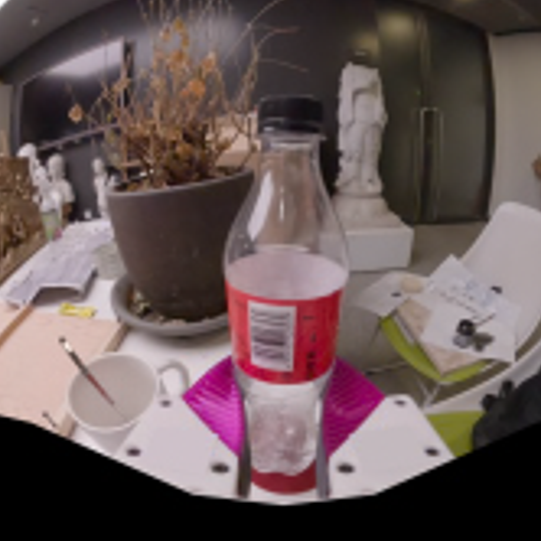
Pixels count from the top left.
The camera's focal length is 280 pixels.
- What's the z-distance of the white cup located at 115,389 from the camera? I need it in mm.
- 229 mm
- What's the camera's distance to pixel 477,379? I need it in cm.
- 94.7 cm
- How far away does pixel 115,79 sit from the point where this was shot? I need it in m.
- 1.780 m
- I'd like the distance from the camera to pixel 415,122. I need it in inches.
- 93.2 in
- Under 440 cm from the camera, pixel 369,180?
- yes
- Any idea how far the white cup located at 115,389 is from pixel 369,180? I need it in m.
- 2.132 m
